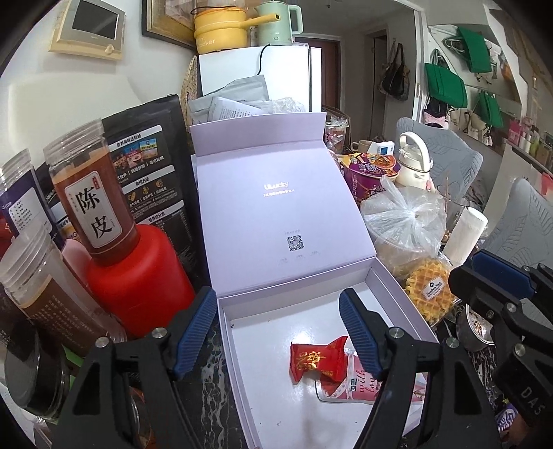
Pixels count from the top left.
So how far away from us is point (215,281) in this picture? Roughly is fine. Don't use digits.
two hundred thirty-eight millimetres
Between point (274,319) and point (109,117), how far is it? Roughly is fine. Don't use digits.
three hundred twenty-six millimetres
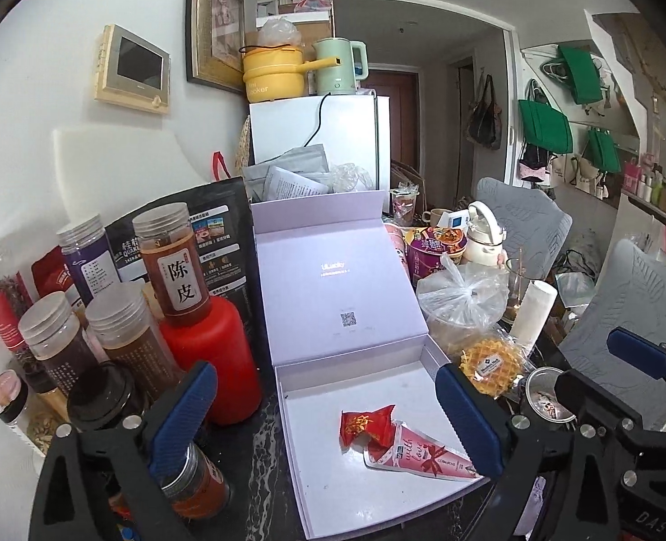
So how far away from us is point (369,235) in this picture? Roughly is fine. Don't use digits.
four hundred sixty millimetres
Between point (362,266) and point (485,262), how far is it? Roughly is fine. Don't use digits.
two hundred seventy-three millimetres
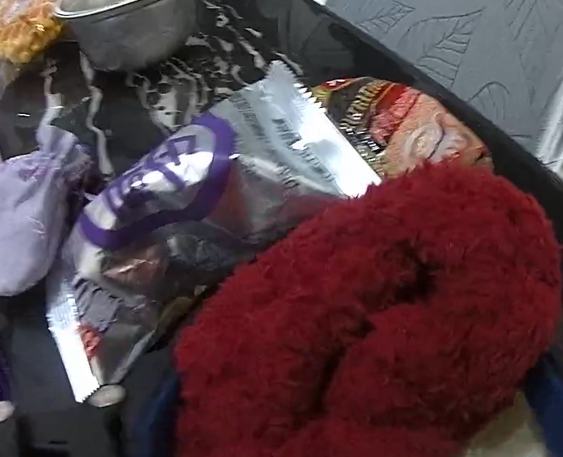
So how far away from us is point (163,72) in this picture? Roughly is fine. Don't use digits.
two hundred thirty-four millimetres
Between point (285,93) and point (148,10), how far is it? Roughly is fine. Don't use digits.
one hundred twenty-seven millimetres
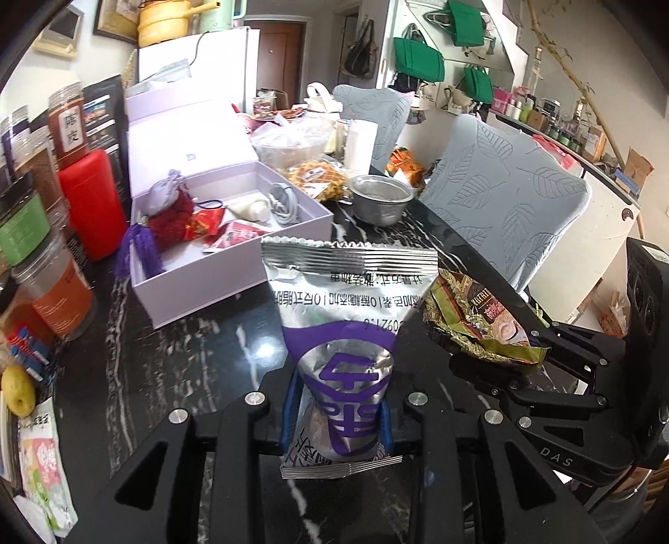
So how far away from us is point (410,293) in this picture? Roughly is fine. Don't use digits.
eighty-eight millimetres
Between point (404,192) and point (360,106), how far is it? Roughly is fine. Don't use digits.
six hundred twenty-nine millimetres
